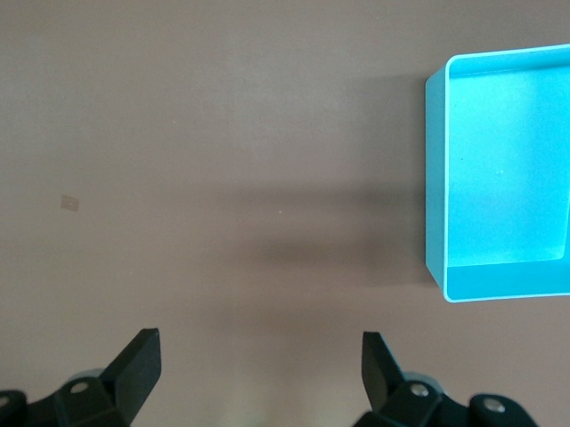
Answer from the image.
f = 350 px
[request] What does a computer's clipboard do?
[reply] It temporarily holds text or files you copy or cut so you can paste them elsewhere.
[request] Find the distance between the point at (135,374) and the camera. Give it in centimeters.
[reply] 12.5 cm.
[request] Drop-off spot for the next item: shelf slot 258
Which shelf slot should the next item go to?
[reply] Shelf slot 258
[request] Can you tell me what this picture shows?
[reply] An empty bright blue plastic bin sits on a plain greyish-brown surface at the right, with two black gripper fingers reaching in from the bottom edge.
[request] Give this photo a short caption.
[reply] Blue bin beside a black gripper
